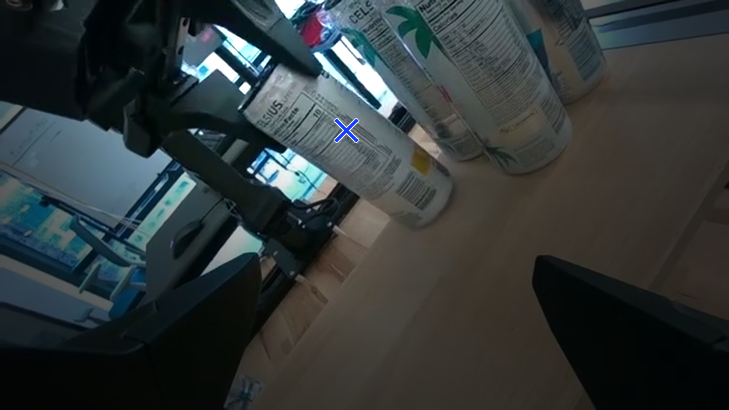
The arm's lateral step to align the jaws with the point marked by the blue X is 2.6 cm left.
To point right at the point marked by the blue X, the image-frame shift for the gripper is up.
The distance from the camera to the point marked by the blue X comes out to 22.4 cm.
